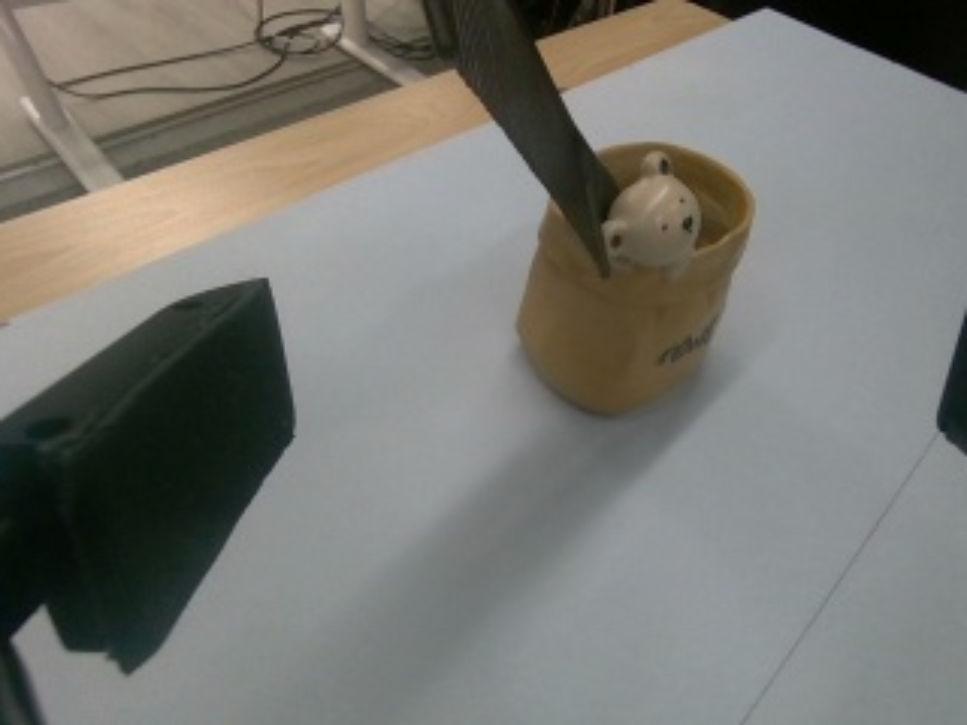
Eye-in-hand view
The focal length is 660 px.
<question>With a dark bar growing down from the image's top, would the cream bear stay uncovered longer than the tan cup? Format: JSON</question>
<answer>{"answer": "no"}</answer>
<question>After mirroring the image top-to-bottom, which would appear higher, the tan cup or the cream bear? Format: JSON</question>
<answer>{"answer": "the tan cup"}</answer>
